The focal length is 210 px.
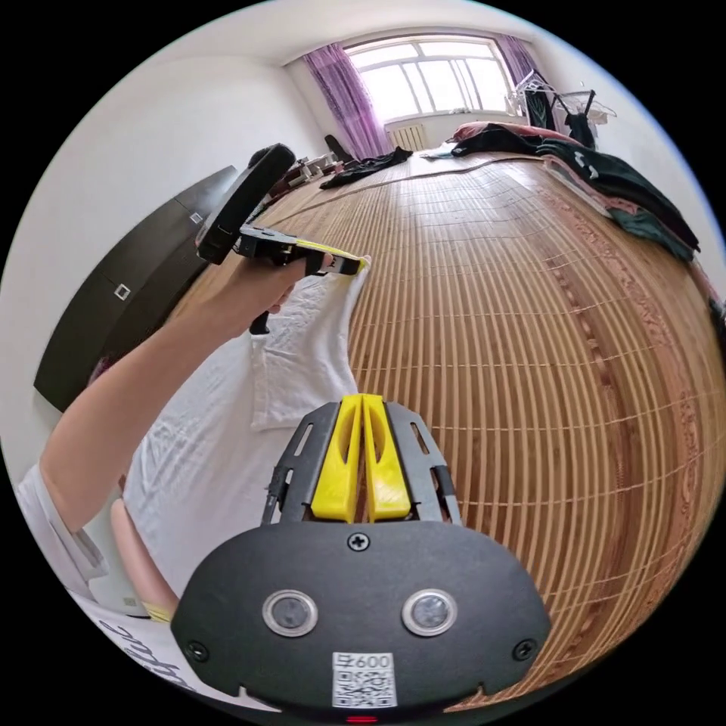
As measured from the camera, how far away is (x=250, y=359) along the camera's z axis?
32.6 centimetres

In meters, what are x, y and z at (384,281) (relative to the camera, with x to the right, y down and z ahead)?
(0.033, -0.143, 0.321)

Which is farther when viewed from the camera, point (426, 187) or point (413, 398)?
point (426, 187)

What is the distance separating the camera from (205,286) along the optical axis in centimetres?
71.7

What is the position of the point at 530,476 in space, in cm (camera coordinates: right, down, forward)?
(14.6, 9.2, 13.8)

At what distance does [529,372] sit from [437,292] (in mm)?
161

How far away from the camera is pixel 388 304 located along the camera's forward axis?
0.958ft

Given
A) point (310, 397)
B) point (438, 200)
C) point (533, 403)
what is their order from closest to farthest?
point (533, 403)
point (310, 397)
point (438, 200)

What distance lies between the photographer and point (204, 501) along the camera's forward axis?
8.71 inches

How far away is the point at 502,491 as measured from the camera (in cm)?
14.2

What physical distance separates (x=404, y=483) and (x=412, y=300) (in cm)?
26.2

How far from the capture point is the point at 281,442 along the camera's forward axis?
0.23 meters

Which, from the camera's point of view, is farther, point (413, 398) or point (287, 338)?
point (287, 338)

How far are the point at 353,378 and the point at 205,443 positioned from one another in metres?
0.27

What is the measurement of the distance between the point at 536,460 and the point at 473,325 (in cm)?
16.2

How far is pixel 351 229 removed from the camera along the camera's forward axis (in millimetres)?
473

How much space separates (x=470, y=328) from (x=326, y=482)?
23.3 centimetres

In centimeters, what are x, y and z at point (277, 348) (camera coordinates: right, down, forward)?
(-13.3, -3.6, 31.2)

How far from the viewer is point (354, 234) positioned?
0.45 metres

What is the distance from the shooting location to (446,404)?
0.20 meters

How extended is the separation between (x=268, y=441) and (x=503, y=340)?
0.991 ft

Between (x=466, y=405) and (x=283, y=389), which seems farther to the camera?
(x=283, y=389)

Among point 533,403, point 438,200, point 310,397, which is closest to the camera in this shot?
point 533,403
